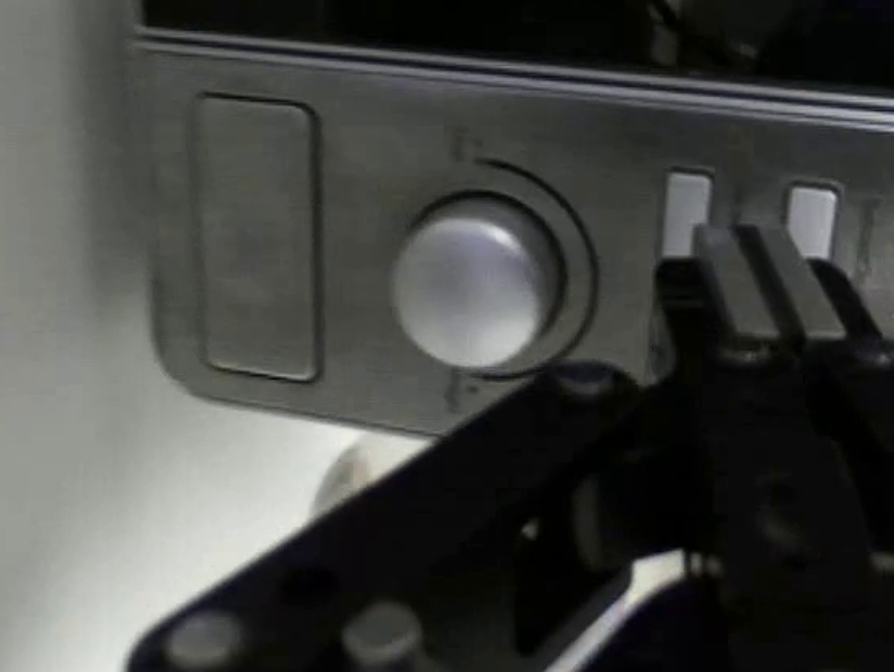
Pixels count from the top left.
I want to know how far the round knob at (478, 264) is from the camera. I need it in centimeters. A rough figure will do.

22

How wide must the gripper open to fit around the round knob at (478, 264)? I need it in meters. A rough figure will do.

0.03

